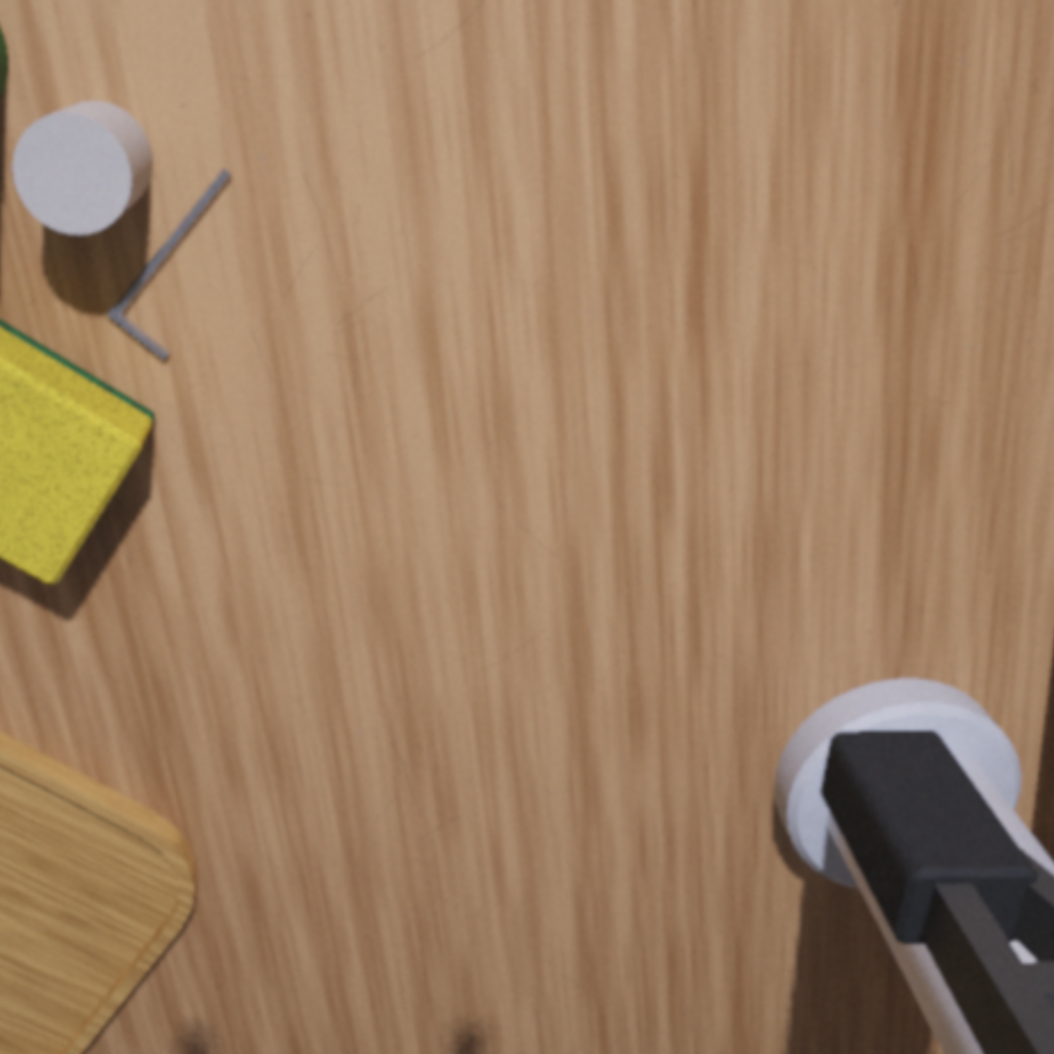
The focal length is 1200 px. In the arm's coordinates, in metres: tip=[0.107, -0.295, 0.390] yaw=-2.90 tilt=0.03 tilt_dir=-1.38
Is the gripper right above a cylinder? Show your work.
Cylinder: pixel (83, 167)
Where the gripper would land: (380, 206)
Error right in the image ~ -0.084 m
Error up in the image ~ 0.018 m
Image right, in the arm's axes = (cos(yaw), sin(yaw)) = (cos(-2.90), sin(-2.90)) = (-0.971, -0.239)
Image up, in the arm's axes = (-sin(yaw), cos(yaw)) = (0.239, -0.971)
Move = error right * image right + error up * image up = -0.084 * (-0.971, -0.239) + 0.018 * (0.239, -0.971) = (0.086, 0.003) m
Goal = tip + move = (0.107, -0.295) + (0.086, 0.003) = (0.193, -0.292) m
Distance to move = sqrt(0.086**2 + 0.003**2) = 0.086 m
Lined up (within 0.02 m)? 0.086 >= 0.02, so no
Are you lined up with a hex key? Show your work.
Hex key: pixel (158, 263)
Where the gripper would land: (380, 206)
Error right in the image ~ -0.072 m
Error up in the image ~ -0.016 m
Image right, in the arm's axes = (cos(yaw), sin(yaw)) = (cos(-2.90), sin(-2.90)) = (-0.971, -0.239)
Image up, in the arm's axes = (-sin(yaw), cos(yaw)) = (0.239, -0.971)
Move = error right * image right + error up * image up = -0.072 * (-0.971, -0.239) + (-0.016) * (0.239, -0.971) = (0.066, 0.033) m
Goal = tip + move = (0.107, -0.295) + (0.066, 0.033) = (0.173, -0.262) m
Distance to move = sqrt(0.066**2 + 0.033**2) = 0.074 m
Lined up (within 0.02 m)? 0.074 >= 0.02, so no
